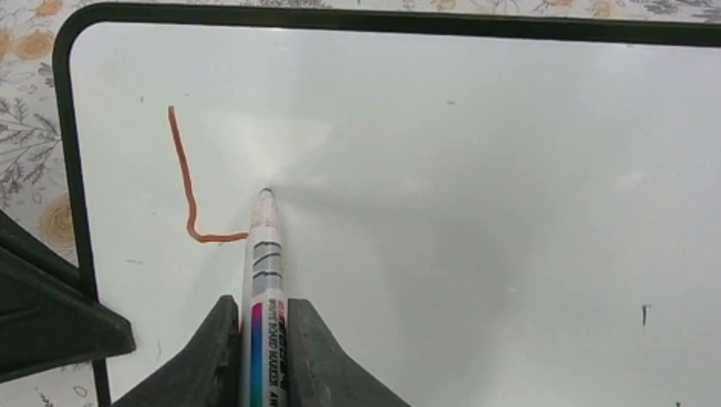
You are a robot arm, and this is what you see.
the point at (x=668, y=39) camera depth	19.0 centimeters.
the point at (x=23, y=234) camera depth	24.3 centimeters.
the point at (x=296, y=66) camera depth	19.9 centimeters.
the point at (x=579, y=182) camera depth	20.6 centimeters.
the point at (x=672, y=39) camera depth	19.0 centimeters.
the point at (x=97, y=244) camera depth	22.8 centimeters.
